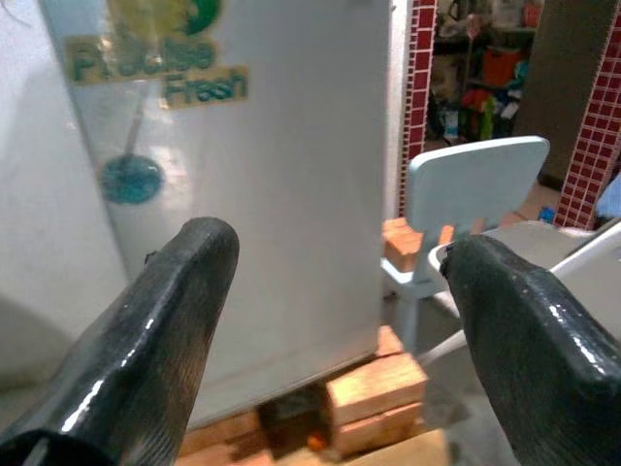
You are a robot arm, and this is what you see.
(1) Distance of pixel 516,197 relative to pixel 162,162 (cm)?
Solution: 74.9 cm
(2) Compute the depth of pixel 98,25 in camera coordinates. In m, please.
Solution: 0.422 m
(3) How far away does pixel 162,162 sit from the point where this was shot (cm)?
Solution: 49.8 cm
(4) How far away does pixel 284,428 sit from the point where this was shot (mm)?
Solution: 895 mm
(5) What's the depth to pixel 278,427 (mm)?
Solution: 892 mm
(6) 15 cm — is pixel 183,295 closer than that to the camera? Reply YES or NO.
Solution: YES
